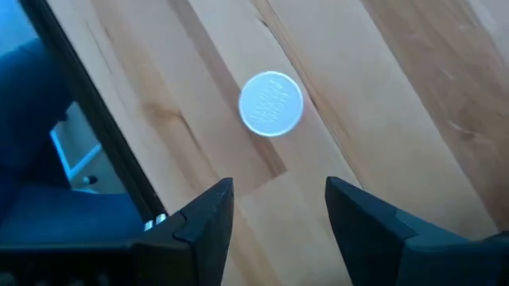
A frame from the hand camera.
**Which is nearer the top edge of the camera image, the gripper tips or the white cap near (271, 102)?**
The white cap near (271, 102)

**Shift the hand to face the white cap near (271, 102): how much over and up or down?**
Left 0.6 cm / up 3.4 cm

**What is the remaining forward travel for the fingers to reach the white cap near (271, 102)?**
Around 1.0 cm

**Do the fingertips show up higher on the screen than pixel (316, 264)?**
Yes

